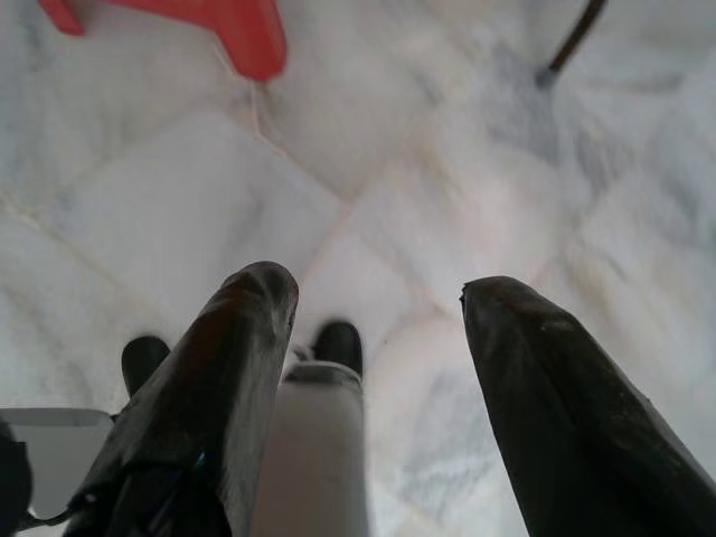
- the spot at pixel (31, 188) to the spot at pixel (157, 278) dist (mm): 222
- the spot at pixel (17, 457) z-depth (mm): 307
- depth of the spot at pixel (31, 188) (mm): 646
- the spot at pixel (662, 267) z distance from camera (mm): 671
